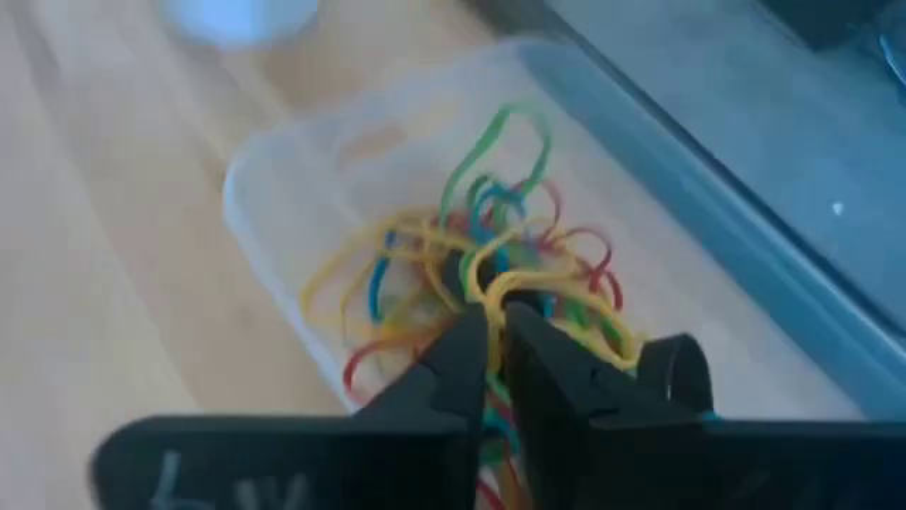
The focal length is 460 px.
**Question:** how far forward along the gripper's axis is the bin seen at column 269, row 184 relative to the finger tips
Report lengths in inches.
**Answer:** The bin seen at column 269, row 184 is 4.4 in ahead.

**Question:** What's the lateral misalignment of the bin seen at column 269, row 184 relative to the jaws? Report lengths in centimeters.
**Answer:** For the bin seen at column 269, row 184: 9.3 cm to the left.

